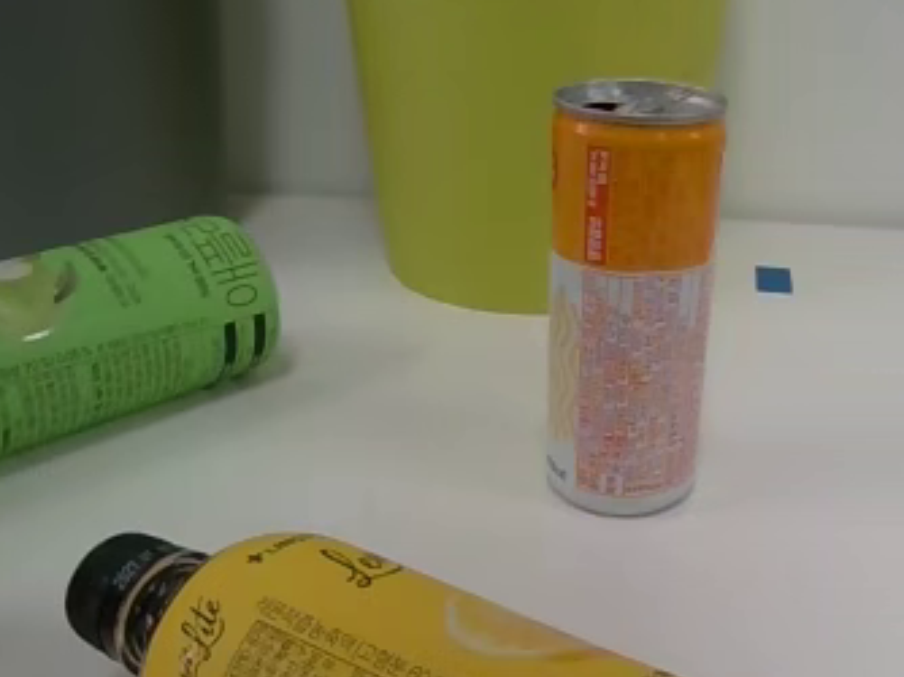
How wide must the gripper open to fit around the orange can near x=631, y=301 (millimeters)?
50 millimeters

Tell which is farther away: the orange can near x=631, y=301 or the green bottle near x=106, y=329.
The green bottle

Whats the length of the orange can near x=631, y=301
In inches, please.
5.4 inches

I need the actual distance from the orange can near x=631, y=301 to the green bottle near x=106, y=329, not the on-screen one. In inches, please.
7.4 inches

